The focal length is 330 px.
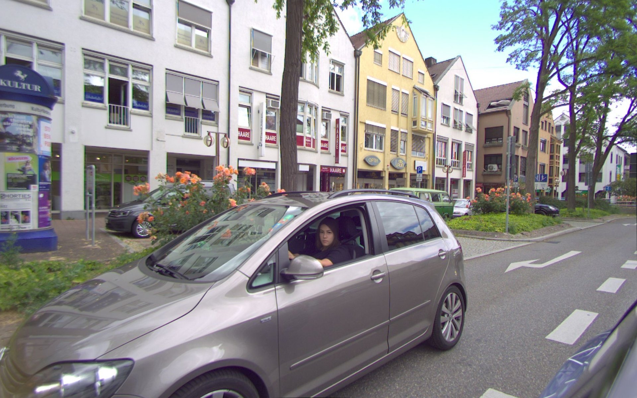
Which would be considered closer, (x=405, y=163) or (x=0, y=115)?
(x=0, y=115)

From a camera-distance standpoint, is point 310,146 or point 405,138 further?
point 405,138

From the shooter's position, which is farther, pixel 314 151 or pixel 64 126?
pixel 314 151

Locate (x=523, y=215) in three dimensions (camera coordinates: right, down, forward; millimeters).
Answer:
(9819, 917, 15444)

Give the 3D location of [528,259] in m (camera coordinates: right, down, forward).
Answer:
(5.27, 1.53, 8.11)

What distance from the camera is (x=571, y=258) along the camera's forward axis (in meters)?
8.35

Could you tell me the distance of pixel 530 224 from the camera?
13459mm

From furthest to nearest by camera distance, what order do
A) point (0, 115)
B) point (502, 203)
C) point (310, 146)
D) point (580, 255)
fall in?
point (310, 146), point (502, 203), point (580, 255), point (0, 115)

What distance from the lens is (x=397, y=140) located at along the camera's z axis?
28436 millimetres

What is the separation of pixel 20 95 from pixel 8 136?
93cm

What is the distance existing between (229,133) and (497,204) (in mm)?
14015

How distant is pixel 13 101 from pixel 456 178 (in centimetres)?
3776

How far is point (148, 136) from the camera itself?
50.4ft

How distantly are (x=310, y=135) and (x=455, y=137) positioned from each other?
68.1 feet

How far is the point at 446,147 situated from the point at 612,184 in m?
38.6

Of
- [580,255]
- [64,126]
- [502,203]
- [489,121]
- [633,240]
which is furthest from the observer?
[489,121]

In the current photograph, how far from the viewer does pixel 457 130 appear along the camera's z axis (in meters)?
35.2

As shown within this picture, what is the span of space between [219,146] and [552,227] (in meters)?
16.4

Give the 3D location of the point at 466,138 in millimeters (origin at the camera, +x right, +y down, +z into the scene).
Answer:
(16907, -6021, 36616)

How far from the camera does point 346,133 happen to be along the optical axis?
957 inches

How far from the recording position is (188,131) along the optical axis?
16723 millimetres

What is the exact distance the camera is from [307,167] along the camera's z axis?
85.9 feet

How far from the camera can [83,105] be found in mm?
13688
